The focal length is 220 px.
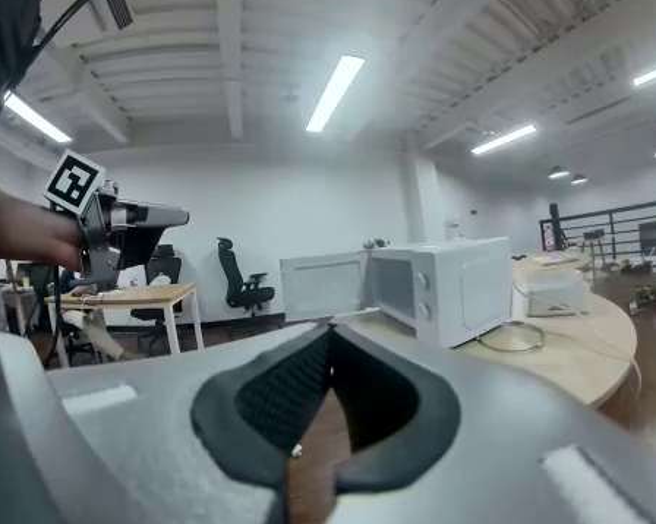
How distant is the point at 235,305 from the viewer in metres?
2.54

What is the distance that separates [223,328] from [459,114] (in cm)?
445.4

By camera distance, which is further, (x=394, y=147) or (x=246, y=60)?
(x=394, y=147)

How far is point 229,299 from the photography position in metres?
2.52

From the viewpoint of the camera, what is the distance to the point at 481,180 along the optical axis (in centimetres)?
400.3

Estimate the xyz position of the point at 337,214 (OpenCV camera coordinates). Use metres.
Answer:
(0.142, -0.702, 3.223)

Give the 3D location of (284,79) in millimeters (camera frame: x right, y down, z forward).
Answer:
(-492, -1971, 1893)

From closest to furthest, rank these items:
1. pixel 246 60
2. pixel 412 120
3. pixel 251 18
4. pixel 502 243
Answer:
1. pixel 502 243
2. pixel 251 18
3. pixel 246 60
4. pixel 412 120

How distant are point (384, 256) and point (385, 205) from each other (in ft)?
9.70

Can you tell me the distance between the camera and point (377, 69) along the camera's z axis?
1807 mm

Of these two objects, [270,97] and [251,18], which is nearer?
[251,18]

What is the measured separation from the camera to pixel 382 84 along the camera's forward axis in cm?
183.3

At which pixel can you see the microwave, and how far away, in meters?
[457, 281], 0.466 meters

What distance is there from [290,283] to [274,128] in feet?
9.57

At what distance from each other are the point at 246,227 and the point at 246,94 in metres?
1.71

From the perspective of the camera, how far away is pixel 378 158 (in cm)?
335.3

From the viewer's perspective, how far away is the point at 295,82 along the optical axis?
196.2cm

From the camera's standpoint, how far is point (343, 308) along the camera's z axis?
0.86 metres
